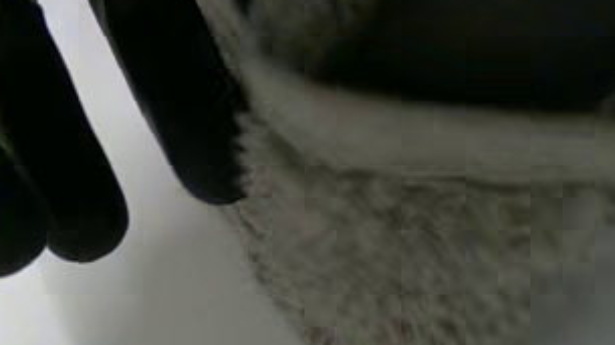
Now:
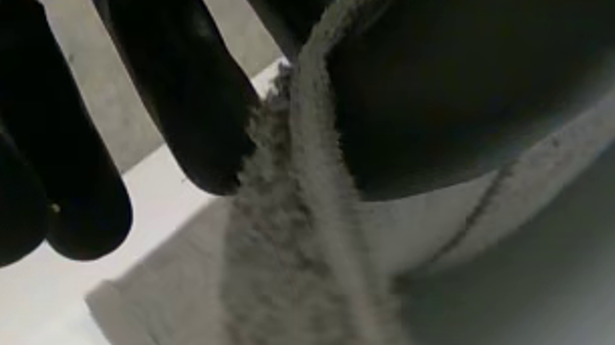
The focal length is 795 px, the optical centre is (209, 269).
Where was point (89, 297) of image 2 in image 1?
out of view
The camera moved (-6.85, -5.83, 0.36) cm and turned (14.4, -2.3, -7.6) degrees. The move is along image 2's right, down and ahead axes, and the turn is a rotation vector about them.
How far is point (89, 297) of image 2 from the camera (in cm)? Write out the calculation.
In image 1: out of view, so can't triangulate
Depth by eye ≈ 48.6 cm
